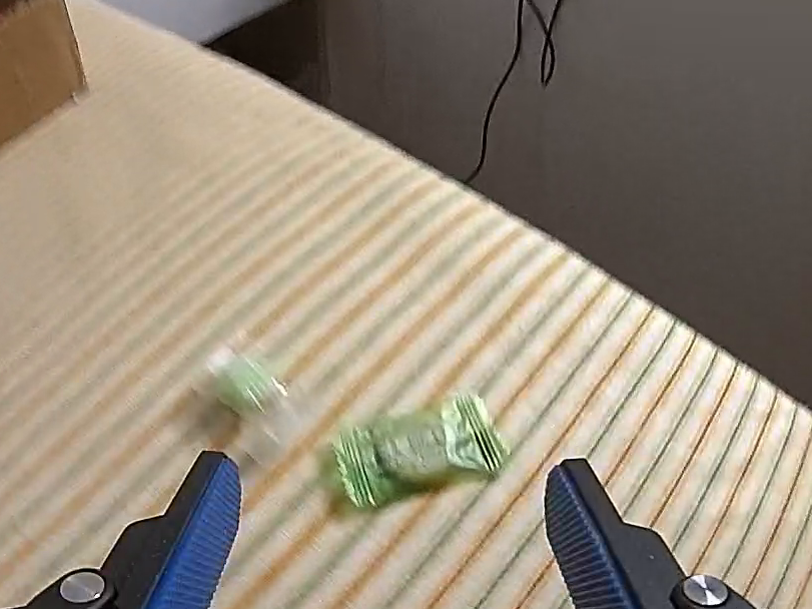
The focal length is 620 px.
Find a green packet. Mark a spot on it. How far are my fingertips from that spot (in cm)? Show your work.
Where the fingertips would meet: at (391, 480), depth ≈ 12.9 cm
Green packet: at (391, 457), depth ≈ 17.0 cm
Forward = object depth - fingertip depth = 17.0 - 12.9 = 4.1 cm
Right of the fingertips ≈ 0.0 cm
Down from the fingertips ≈ 0.5 cm
Straight-line distance = √(forward² + right² + down²) = √(4.1² + 0.0² + 0.5²) = 4.1 cm
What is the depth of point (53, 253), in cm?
21.3
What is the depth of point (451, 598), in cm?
15.0
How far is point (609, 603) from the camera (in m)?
0.08
